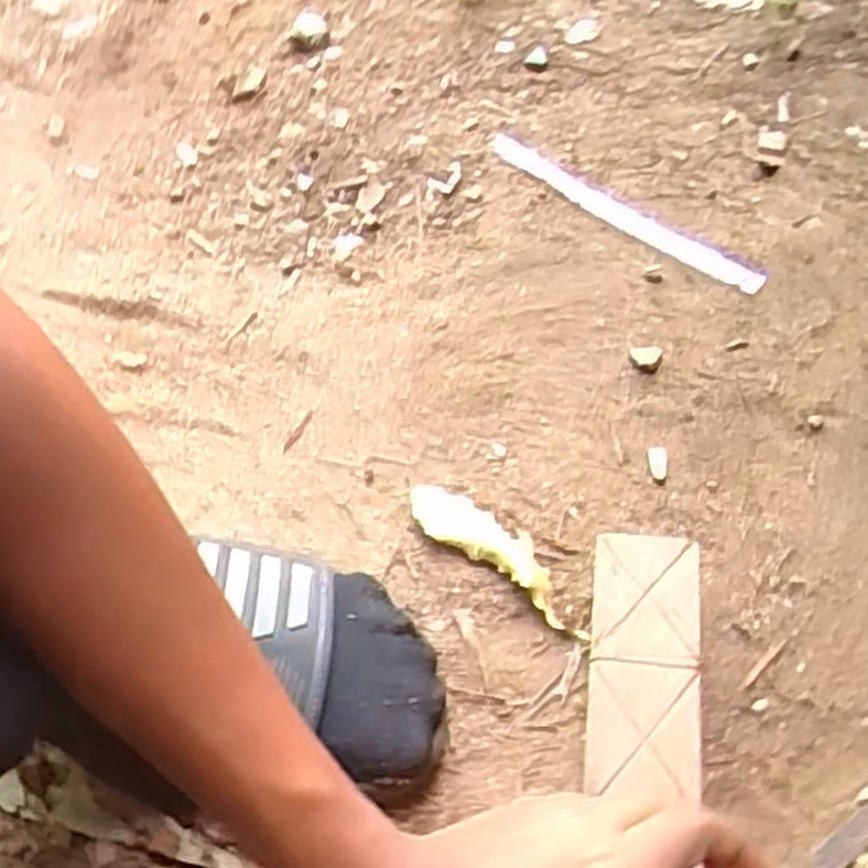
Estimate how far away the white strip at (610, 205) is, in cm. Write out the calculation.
Opposite edges: (491, 143), (759, 289)
Real span ≈ 21.4 cm
Span in the image = √((759 - 491)² + (289 - 143)²) = 305 px
Focal length ≈ 870 px
Distance = focal length × real span / span in the image = 870 × 21.4 / 305 = 61.0 cm
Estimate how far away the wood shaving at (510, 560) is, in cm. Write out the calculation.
Opposite edges: (410, 504), (588, 635)
Real span ≈ 12.1 cm
Span in the image = √((588 - 410)² + (635 - 504)²) = 221 px
Distance = focal length × real span / span in the image = 870 × 12.1 / 221 = 47.6 cm
